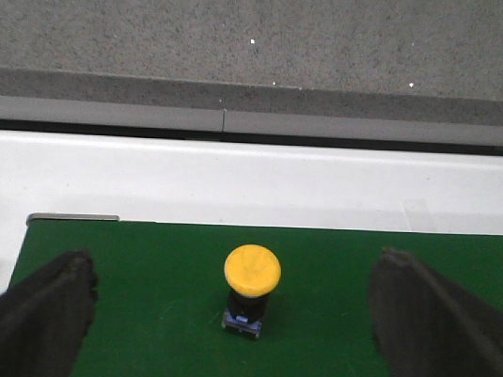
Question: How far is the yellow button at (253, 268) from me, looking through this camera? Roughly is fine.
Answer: 0.31 m.

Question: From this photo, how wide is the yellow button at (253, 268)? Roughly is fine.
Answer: 0.04 m.

